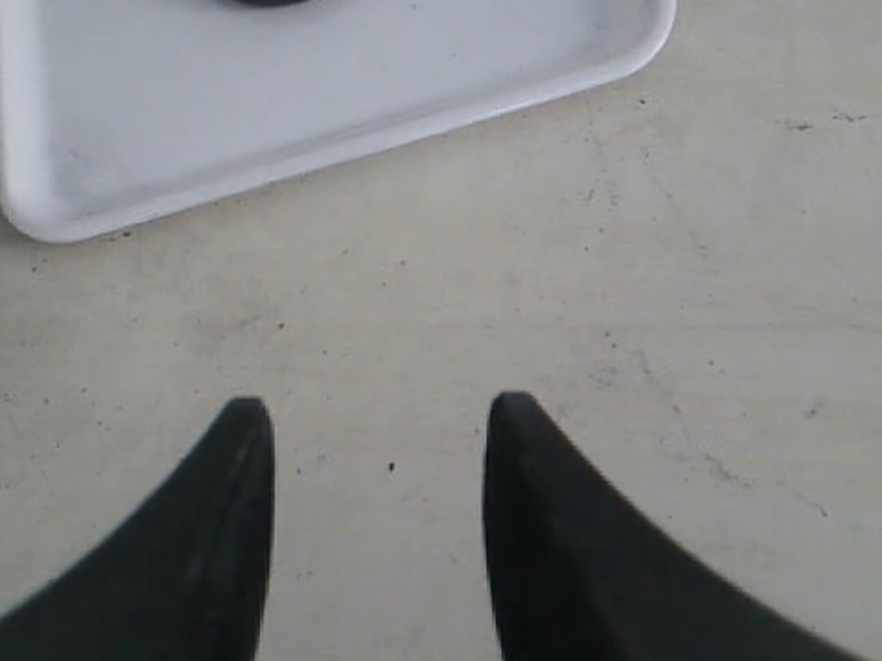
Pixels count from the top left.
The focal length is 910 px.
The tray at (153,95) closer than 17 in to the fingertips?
yes

